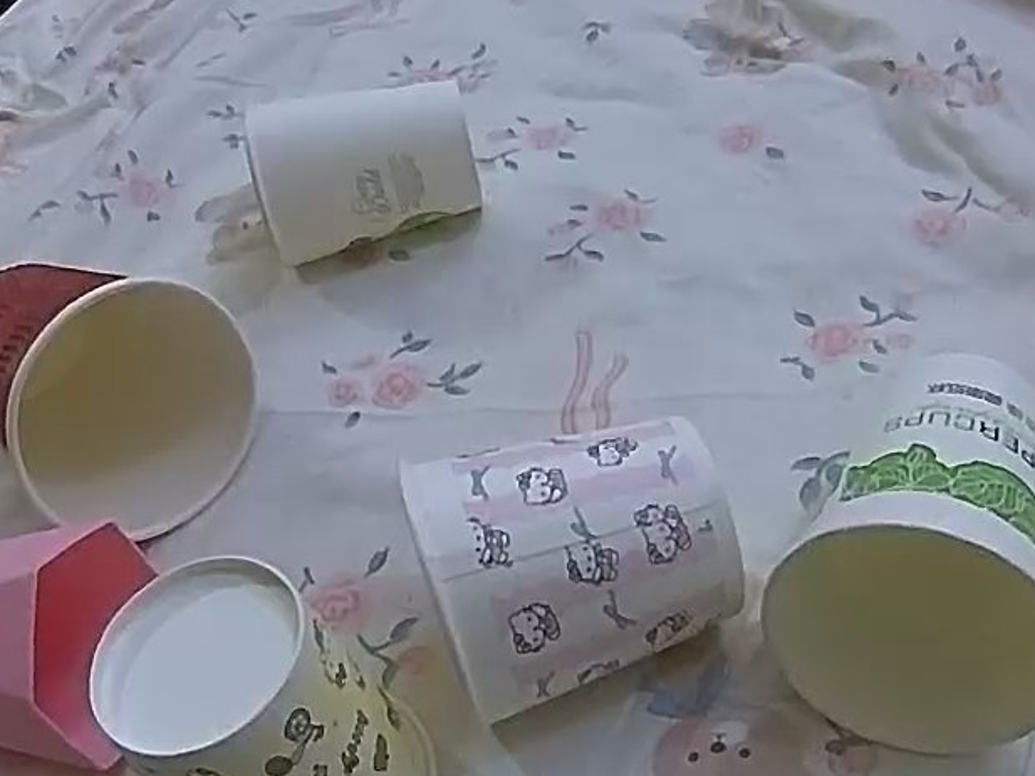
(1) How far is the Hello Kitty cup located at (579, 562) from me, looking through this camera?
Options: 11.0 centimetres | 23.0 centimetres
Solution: 23.0 centimetres
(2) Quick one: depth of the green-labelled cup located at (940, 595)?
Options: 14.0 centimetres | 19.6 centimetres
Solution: 19.6 centimetres
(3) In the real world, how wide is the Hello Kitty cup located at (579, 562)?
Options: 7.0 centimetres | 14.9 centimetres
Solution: 7.0 centimetres
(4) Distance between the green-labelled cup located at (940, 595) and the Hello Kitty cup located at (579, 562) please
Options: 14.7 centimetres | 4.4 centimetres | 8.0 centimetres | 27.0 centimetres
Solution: 8.0 centimetres
